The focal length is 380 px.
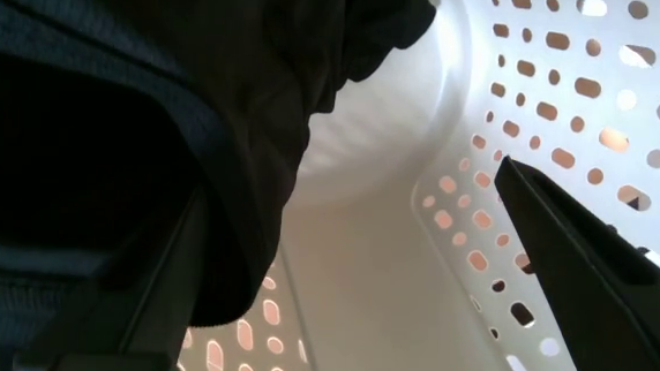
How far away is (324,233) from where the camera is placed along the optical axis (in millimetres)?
415

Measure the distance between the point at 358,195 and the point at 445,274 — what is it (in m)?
0.135

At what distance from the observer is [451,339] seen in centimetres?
34.8

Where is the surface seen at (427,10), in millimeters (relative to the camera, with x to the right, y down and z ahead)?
(97, -173, 369)

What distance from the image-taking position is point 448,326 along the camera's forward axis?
14.00 inches

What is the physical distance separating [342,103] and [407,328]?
24.1 cm

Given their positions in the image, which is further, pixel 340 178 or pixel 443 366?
pixel 340 178

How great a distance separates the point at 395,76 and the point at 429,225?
17.1 cm

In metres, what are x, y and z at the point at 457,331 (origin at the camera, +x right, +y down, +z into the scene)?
(0.122, 0.140, 0.353)

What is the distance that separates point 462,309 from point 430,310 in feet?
0.102

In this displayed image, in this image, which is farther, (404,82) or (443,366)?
(404,82)

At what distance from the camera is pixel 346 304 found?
1.167 ft

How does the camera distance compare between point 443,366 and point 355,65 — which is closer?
point 443,366

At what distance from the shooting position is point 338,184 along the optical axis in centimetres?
45.0

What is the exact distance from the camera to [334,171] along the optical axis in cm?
44.7

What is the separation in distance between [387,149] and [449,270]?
0.157 metres

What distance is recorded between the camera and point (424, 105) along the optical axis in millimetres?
431

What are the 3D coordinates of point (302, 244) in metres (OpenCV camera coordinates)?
(-0.029, 0.063, 0.396)

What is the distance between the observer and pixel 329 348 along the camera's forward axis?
317 millimetres

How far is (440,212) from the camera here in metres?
0.420

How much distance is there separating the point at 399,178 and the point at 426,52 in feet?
0.486
